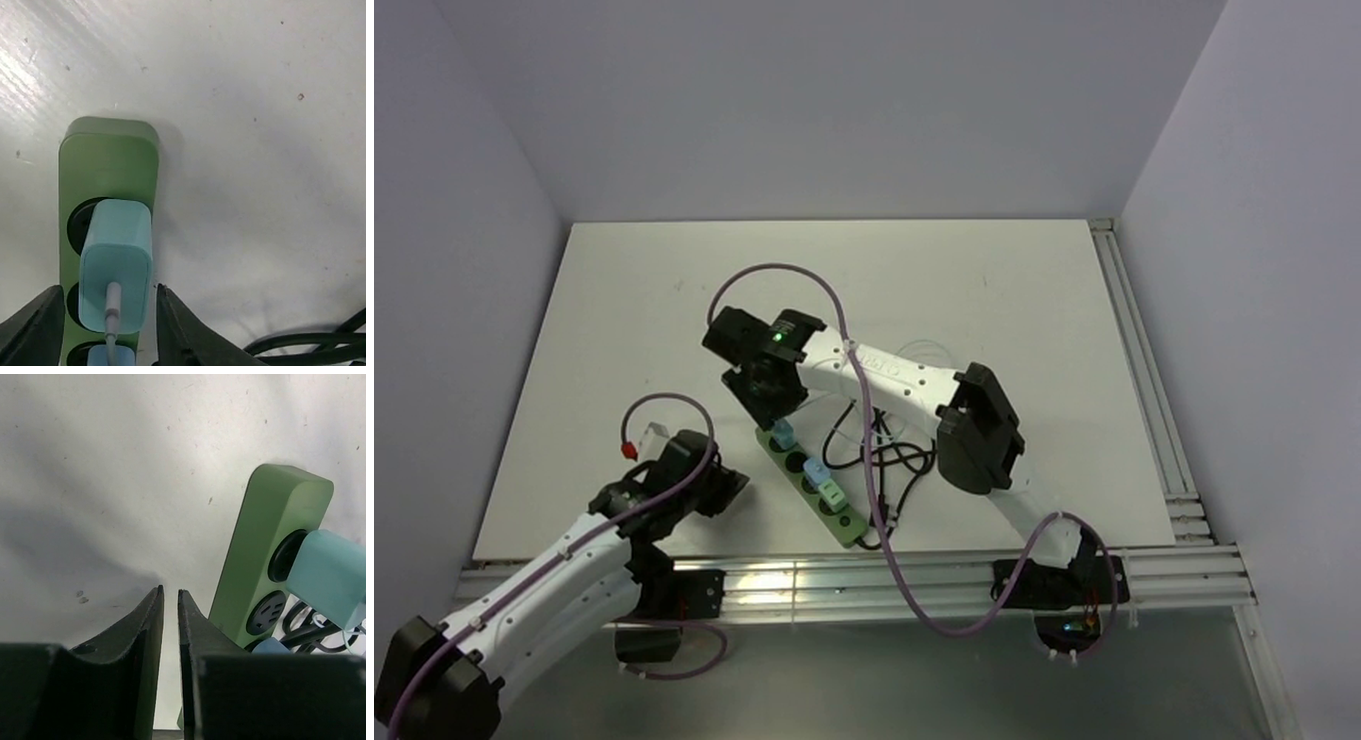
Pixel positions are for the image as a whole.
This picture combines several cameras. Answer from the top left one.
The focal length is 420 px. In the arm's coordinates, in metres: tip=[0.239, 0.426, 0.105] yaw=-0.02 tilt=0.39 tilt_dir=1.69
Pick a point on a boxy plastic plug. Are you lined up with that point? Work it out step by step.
Boxy plastic plug: at (115, 250)
Where the gripper would land: (111, 281)
Offset right in the picture ≈ 0.002 m
Offset up in the picture ≈ 0.012 m
Picture right, in the arm's axes = (cos(yaw), sin(yaw)) = (cos(-0.02), sin(-0.02)) = (1.000, -0.020)
Picture up, in the arm's axes = (-sin(yaw), cos(yaw)) = (0.020, 1.000)
Move = offset right × picture right + offset up × picture up = 0.002 × (1.000, -0.020) + 0.012 × (0.020, 1.000) = (0.002, 0.012) m
New position = tip + move = (0.239, 0.426) + (0.002, 0.012) = (0.241, 0.438) m
Distance to move = √(0.002² + 0.012²) = 0.012 m
Lined up (within 0.02 m)? 0.012 < 0.02, so yes
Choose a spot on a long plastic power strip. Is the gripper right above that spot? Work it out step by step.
Long plastic power strip: at (108, 145)
Where the gripper would land: (111, 281)
Offset right in the picture ≈ -0.005 m
Offset up in the picture ≈ 0.038 m
Picture right, in the arm's axes = (cos(yaw), sin(yaw)) = (cos(-0.02), sin(-0.02)) = (1.000, -0.020)
Picture up, in the arm's axes = (-sin(yaw), cos(yaw)) = (0.020, 1.000)
Move = offset right × picture right + offset up × picture up = -0.005 × (1.000, -0.020) + 0.038 × (0.020, 1.000) = (-0.004, 0.038) m
New position = tip + move = (0.239, 0.426) + (-0.004, 0.038) = (0.235, 0.464) m
Distance to move = √((-0.004)² + 0.038²) = 0.038 m
Lined up (within 0.02 m)? 0.038 ≥ 0.02, so no
